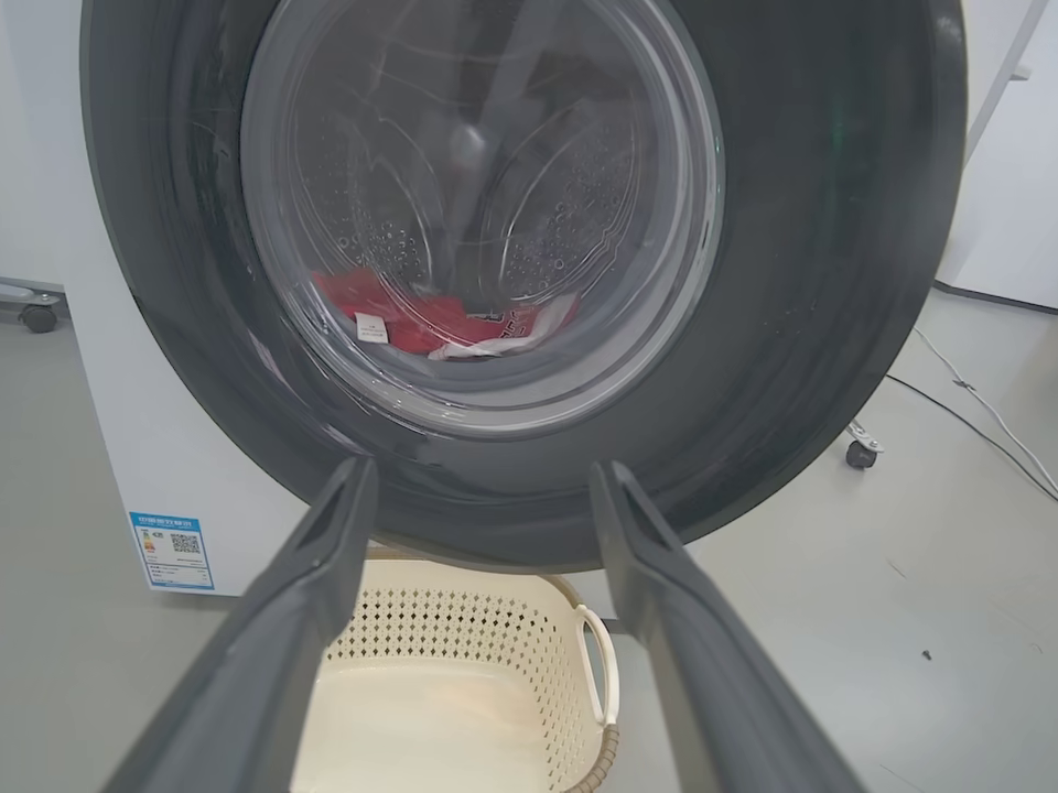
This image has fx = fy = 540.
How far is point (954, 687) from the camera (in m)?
0.596
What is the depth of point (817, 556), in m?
0.750
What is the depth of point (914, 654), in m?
0.629
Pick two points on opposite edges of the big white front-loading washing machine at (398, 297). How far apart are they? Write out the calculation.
Physical size ≈ 49.7 cm
Endpoints: (68, 297), (924, 297)
Size in the image = 924 - 68 = 856 px
